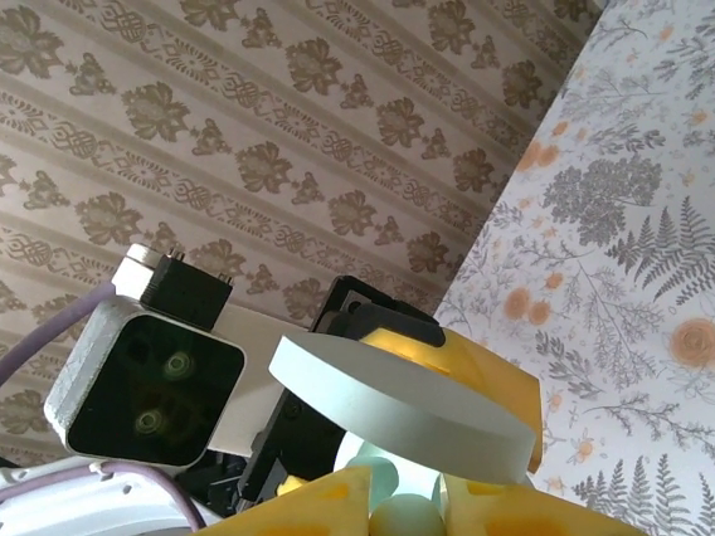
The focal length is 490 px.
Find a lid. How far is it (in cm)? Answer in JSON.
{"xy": [395, 403], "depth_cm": 7.5}
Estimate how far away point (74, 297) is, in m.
0.61
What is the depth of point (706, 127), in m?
0.45
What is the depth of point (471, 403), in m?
0.09
